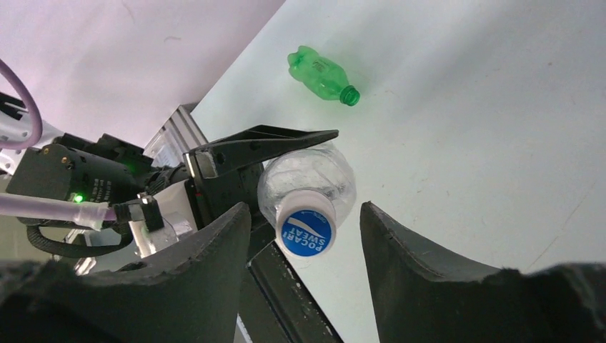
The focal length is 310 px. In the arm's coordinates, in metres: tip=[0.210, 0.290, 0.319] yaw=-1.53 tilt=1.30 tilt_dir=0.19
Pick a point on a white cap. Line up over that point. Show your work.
White cap: at (306, 223)
Where the gripper would land: (304, 208)
Error right in the picture ~ 0.003 m
Error up in the picture ~ -0.008 m
Picture right, in the arm's axes = (cos(yaw), sin(yaw)) = (cos(-1.53), sin(-1.53)) = (0.041, -0.999)
Picture up, in the arm's axes = (-sin(yaw), cos(yaw)) = (0.999, 0.041)
Move = error right * picture right + error up * picture up = 0.003 * (0.041, -0.999) + (-0.008) * (0.999, 0.041) = (-0.008, -0.003) m
Goal = tip + move = (0.210, 0.290) + (-0.008, -0.003) = (0.202, 0.287) m
Distance to move = sqrt((-0.008)**2 + (-0.003)**2) = 0.009 m
Lined up before moving (within 0.02 m)? 0.009 < 0.02, so yes
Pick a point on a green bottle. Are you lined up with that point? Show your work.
Green bottle: at (314, 71)
Where the gripper would land: (304, 208)
Error right in the picture ~ -0.116 m (as if seen from straight overhead; perspective puts the point's pixel right of the landing spot)
Error up in the picture ~ 0.304 m
Picture right, in the arm's axes = (cos(yaw), sin(yaw)) = (cos(-1.53), sin(-1.53)) = (0.041, -0.999)
Picture up, in the arm's axes = (-sin(yaw), cos(yaw)) = (0.999, 0.041)
Move = error right * picture right + error up * picture up = -0.116 * (0.041, -0.999) + 0.304 * (0.999, 0.041) = (0.299, 0.128) m
Goal = tip + move = (0.210, 0.290) + (0.299, 0.128) = (0.509, 0.418) m
Distance to move = sqrt(0.299**2 + 0.128**2) = 0.325 m
Lined up (within 0.02 m)? 0.325 >= 0.02, so no
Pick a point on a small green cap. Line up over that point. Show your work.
Small green cap: at (350, 94)
Where the gripper would land: (304, 208)
Error right in the picture ~ -0.066 m (as if seen from straight overhead; perspective puts the point's pixel right of the landing spot)
Error up in the picture ~ 0.255 m
Picture right, in the arm's axes = (cos(yaw), sin(yaw)) = (cos(-1.53), sin(-1.53)) = (0.041, -0.999)
Picture up, in the arm's axes = (-sin(yaw), cos(yaw)) = (0.999, 0.041)
Move = error right * picture right + error up * picture up = -0.066 * (0.041, -0.999) + 0.255 * (0.999, 0.041) = (0.252, 0.076) m
Goal = tip + move = (0.210, 0.290) + (0.252, 0.076) = (0.462, 0.366) m
Distance to move = sqrt(0.252**2 + 0.076**2) = 0.263 m
Lined up before moving (within 0.02 m)? 0.263 >= 0.02, so no
